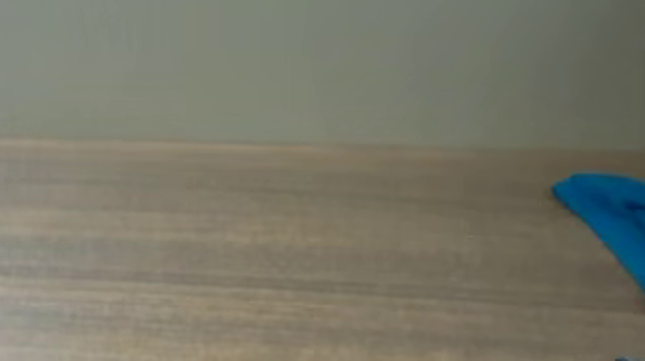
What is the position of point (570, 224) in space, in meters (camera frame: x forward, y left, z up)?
(0.511, -0.193, -0.034)

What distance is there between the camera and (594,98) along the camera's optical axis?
2.009 feet

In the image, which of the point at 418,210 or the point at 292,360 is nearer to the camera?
the point at 292,360

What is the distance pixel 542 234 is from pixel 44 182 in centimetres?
41.5

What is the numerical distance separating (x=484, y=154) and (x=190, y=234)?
0.293 m

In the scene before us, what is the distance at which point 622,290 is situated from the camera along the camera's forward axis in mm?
436

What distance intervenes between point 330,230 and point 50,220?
220 millimetres

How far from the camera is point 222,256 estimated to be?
46.3 cm

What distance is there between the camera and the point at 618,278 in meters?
0.449

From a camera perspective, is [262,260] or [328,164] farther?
[328,164]

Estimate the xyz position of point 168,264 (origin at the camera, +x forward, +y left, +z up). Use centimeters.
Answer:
(45.5, 10.8, -5.8)

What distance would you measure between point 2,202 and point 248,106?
0.232m

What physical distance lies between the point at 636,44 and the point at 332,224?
1.074 ft

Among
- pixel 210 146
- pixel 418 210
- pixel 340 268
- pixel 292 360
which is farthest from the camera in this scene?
pixel 210 146

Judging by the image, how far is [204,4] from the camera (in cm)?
57.1

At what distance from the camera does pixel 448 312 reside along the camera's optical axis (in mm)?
413

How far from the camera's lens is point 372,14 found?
574mm

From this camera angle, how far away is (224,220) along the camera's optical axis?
0.508 metres

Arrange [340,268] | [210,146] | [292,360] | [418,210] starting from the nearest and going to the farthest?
[292,360] → [340,268] → [418,210] → [210,146]

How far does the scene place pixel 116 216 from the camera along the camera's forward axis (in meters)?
0.512

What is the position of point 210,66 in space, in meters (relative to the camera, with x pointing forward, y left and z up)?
(0.601, 0.105, 0.107)

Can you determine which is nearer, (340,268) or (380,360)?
(380,360)

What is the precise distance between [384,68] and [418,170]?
0.327 feet
